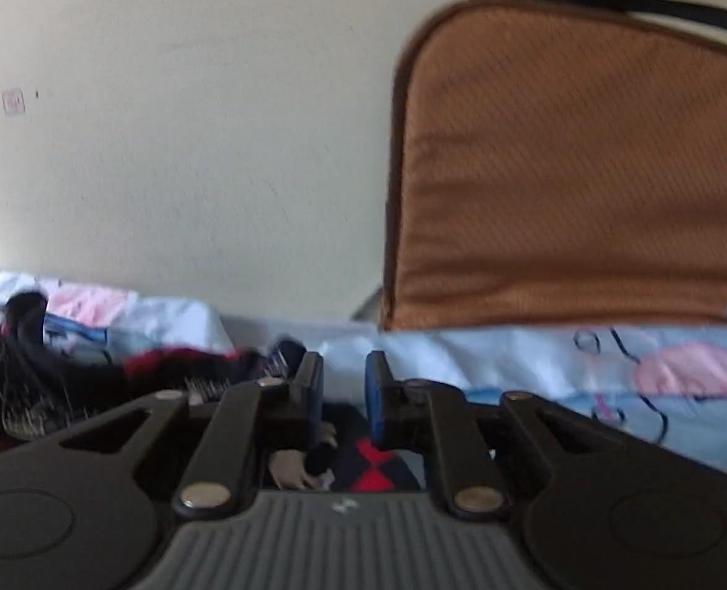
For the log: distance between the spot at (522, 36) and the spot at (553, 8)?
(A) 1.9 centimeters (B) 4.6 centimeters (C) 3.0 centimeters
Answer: C
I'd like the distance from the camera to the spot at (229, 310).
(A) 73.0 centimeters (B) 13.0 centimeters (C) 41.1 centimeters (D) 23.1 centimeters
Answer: C
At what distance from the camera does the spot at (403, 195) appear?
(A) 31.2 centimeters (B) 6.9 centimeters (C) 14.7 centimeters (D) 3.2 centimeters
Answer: A
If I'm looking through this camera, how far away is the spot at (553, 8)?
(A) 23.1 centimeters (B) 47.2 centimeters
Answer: A
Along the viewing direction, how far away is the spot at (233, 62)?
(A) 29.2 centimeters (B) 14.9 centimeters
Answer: A
